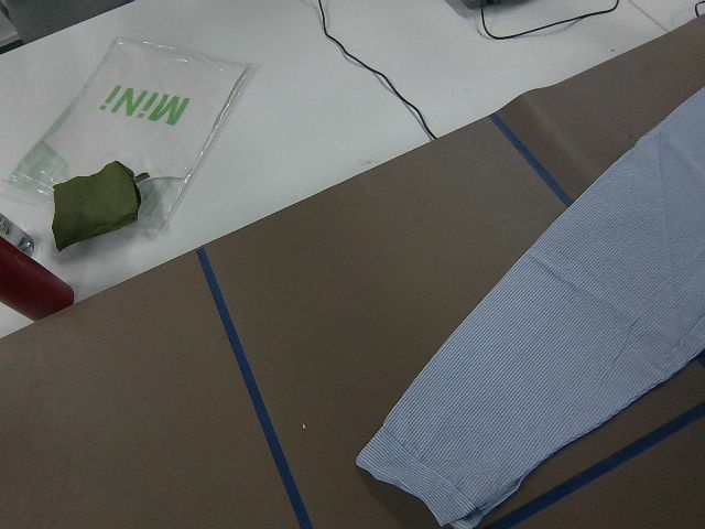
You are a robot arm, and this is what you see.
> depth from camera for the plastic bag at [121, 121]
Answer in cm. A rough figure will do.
Somewhere near 85 centimetres.
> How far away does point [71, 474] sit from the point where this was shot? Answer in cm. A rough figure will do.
I'd say 50 centimetres.
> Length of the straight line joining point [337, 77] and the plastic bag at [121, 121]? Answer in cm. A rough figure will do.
It's about 37 centimetres.
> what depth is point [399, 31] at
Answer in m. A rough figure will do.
Point [399, 31] sits about 0.90 metres away.
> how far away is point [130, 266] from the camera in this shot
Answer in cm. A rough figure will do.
Around 72 centimetres.
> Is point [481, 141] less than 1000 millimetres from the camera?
yes
